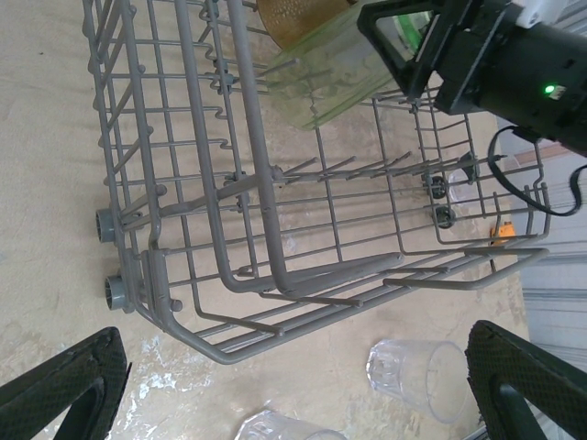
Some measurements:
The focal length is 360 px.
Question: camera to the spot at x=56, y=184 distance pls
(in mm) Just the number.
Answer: 278

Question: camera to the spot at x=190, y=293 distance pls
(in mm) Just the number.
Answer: 328

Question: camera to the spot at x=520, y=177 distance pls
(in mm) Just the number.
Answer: 793

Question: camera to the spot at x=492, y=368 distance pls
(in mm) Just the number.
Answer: 83

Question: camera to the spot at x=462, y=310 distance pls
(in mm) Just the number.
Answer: 582

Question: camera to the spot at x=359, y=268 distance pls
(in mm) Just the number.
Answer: 128

